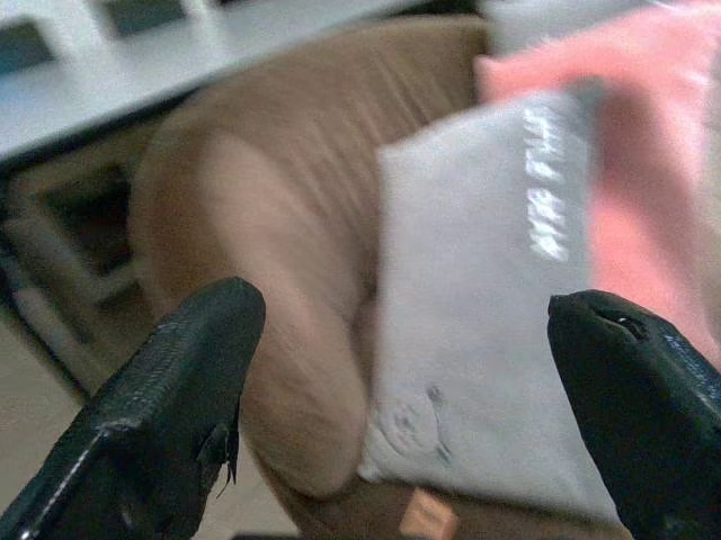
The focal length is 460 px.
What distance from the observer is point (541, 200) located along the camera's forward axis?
1.496ft

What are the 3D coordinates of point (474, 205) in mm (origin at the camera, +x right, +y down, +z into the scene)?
(113, -68, 480)

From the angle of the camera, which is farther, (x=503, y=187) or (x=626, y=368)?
(x=503, y=187)

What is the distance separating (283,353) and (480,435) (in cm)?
20.4

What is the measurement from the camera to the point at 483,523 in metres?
0.470

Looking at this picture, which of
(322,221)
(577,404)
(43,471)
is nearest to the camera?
(43,471)

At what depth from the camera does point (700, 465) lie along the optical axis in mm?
66

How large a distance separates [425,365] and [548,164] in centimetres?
23.9

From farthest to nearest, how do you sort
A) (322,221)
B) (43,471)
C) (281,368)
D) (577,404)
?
(322,221)
(281,368)
(577,404)
(43,471)

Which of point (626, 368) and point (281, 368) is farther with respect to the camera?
point (281, 368)

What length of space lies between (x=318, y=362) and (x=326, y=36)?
0.554 metres

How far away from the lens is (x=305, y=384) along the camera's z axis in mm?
447

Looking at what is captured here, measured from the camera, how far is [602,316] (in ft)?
0.272

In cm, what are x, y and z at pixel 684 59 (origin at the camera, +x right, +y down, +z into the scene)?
(33.9, -22.6, 48.9)

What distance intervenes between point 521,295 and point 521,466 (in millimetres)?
158

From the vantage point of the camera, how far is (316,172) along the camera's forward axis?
0.650 metres

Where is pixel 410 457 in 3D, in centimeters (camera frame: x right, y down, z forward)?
(4.6, 19.4, 47.7)

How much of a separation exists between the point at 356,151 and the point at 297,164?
0.115 m

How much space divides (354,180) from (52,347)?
0.565 metres

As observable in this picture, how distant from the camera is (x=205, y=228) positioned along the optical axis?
47.4 cm

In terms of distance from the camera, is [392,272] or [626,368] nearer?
[626,368]

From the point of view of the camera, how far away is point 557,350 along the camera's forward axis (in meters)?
0.100

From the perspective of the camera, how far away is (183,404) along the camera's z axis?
6.5cm
